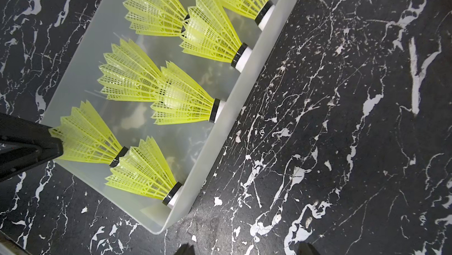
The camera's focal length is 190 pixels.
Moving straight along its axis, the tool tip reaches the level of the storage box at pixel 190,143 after 15 centimeters.
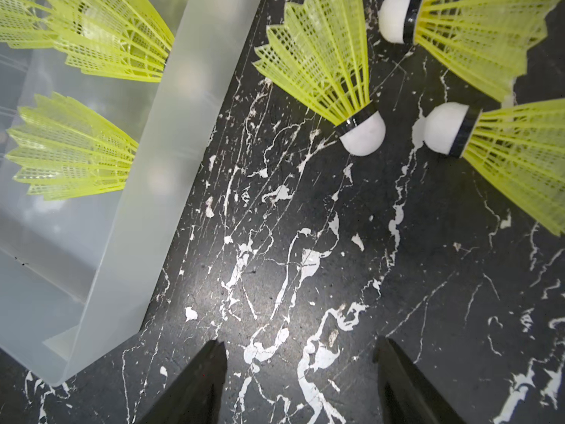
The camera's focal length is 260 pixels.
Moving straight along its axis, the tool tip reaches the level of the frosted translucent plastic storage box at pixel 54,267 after 10 centimeters.
